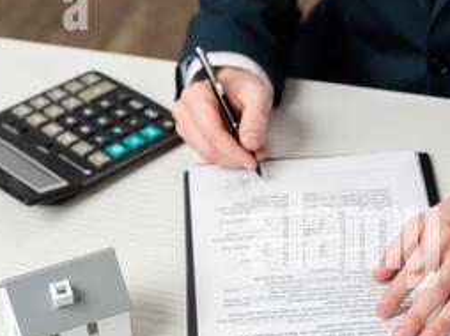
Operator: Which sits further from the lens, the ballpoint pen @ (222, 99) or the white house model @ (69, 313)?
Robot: the ballpoint pen
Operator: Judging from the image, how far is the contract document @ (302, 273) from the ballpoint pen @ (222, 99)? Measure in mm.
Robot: 216 mm
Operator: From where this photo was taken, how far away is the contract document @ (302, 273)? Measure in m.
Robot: 1.367 m
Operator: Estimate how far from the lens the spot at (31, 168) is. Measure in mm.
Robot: 1449 mm
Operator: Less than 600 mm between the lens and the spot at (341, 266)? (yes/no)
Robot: no
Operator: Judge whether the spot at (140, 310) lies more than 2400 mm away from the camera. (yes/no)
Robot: no
